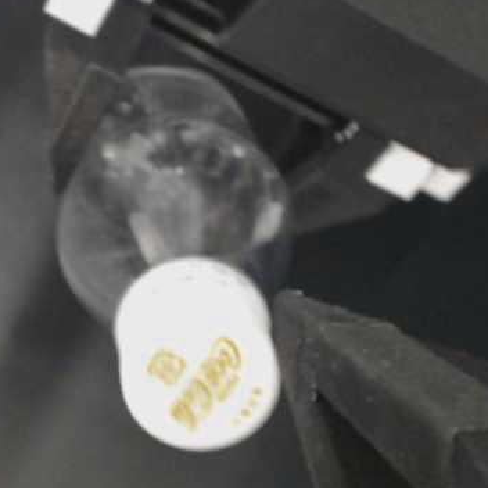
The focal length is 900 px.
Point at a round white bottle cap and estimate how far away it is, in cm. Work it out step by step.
Location: (196, 352)
Endpoints: (180, 259), (212, 449)
Size in the image = sqrt((212 - 180)**2 + (449 - 259)**2) = 193 px
Real size ~ 3.8 cm
Depth = focal length * real size / size in the image = 900 * 3.8 / 193 = 17.7 cm
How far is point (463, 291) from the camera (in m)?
0.367
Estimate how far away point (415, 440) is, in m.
0.095
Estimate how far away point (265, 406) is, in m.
0.174
